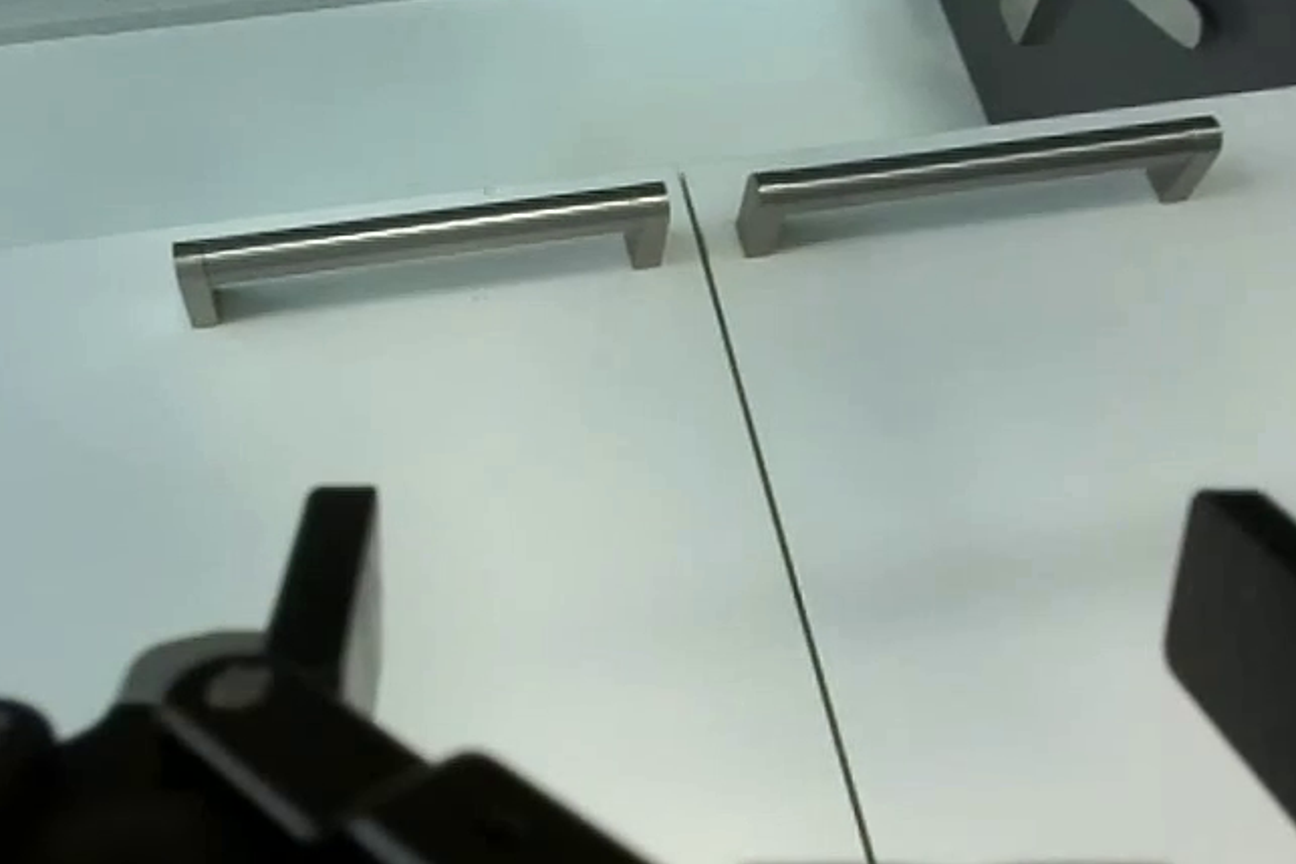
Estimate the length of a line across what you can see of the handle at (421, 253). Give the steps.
Physical size ≈ 17.7 cm
Opposite edges: (180, 286), (668, 221)
Apparent size = sqrt((668 - 180)^2 + (286 - 221)^2) = 492 px
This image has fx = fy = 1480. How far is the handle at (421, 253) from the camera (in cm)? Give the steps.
Depth = focal length * physical size / apparent size = 1480 * 17.7 / 492 = 53.2 cm
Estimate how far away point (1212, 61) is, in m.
0.72
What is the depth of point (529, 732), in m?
0.46
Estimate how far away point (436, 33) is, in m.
1.02
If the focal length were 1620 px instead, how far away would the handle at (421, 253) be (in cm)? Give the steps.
Depth = focal length * physical size / apparent size = 1620 * 17.7 / 492 = 58.3 cm
